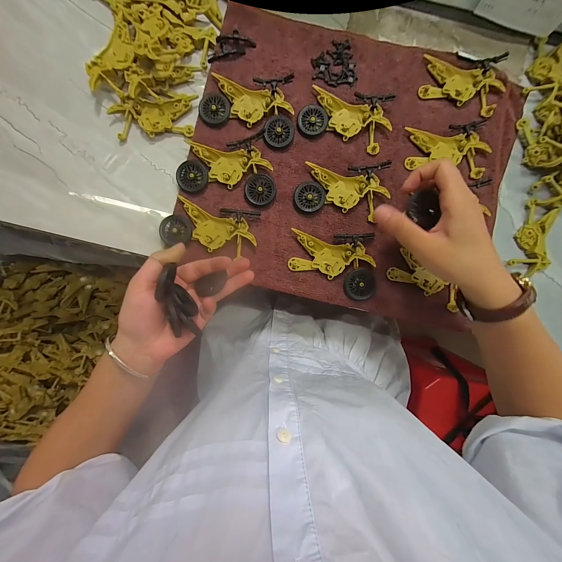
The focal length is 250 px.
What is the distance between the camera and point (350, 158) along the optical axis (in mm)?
316

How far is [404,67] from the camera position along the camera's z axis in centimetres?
31.5

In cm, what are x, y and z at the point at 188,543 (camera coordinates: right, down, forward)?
(-5.2, 14.7, 14.1)

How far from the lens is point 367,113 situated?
307 mm

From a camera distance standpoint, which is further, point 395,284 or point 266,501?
point 395,284

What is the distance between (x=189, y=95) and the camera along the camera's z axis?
306 mm

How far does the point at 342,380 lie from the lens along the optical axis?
29.0 centimetres

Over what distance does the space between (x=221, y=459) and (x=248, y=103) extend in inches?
14.42

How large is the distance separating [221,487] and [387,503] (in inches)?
4.15

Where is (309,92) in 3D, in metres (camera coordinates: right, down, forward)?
(0.035, -0.236, 0.313)

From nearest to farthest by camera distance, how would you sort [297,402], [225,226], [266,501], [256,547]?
[256,547], [266,501], [297,402], [225,226]

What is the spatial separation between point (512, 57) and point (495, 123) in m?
0.102

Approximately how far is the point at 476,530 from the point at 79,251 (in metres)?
0.551

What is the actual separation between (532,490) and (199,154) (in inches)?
16.73

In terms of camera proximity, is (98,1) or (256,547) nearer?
(256,547)

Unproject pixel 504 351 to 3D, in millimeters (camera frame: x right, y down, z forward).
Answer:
(221, 69, 248)

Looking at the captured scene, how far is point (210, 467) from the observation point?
0.575 feet

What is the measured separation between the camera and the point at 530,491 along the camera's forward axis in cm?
17.7

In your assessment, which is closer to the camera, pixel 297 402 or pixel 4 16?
pixel 297 402

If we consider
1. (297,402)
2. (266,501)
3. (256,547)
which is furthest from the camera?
(297,402)

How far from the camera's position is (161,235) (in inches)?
11.78

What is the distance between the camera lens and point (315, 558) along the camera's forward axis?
133 mm

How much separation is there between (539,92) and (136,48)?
1.658 feet
